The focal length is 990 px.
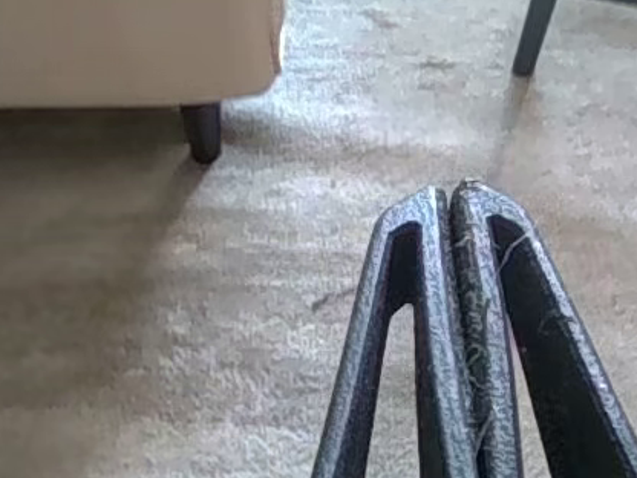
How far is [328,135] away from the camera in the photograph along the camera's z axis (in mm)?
1124

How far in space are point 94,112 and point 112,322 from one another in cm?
30.8

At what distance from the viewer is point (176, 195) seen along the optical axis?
1078 mm

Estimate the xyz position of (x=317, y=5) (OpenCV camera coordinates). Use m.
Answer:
(0.000, -0.299, 1.280)

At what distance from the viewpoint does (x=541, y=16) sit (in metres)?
1.122

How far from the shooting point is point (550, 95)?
1.152 m

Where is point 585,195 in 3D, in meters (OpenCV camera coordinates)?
(0.287, -0.046, 1.047)

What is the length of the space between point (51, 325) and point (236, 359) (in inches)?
7.40

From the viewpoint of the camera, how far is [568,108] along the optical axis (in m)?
1.135

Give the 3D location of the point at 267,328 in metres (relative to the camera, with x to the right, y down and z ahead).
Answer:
(-0.049, 0.088, 0.956)

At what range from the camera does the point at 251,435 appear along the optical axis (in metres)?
0.881

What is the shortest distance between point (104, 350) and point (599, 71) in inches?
26.07

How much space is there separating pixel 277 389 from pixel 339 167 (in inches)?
11.35

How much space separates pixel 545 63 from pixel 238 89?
42.9cm

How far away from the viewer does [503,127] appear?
1.121 meters

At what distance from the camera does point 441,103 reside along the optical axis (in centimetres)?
114.9

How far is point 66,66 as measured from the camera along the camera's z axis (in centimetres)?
93.6

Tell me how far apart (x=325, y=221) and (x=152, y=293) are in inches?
7.61
